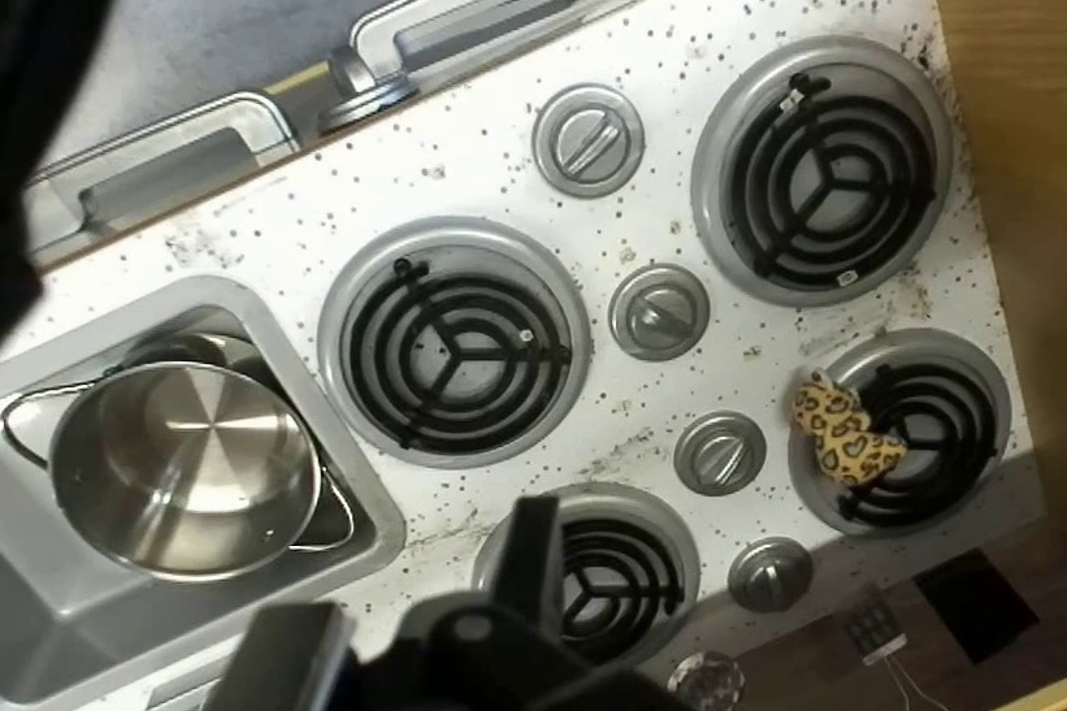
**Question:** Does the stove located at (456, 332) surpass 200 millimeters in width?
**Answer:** no

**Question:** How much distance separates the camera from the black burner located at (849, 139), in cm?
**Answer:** 46 centimeters

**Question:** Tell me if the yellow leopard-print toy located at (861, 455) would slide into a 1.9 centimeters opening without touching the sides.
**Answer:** no

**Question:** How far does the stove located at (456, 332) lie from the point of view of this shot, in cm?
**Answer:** 47 centimeters

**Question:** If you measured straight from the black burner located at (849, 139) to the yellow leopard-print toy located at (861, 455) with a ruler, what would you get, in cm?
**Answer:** 16 centimeters

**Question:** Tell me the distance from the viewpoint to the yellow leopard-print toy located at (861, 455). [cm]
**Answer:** 49 centimeters

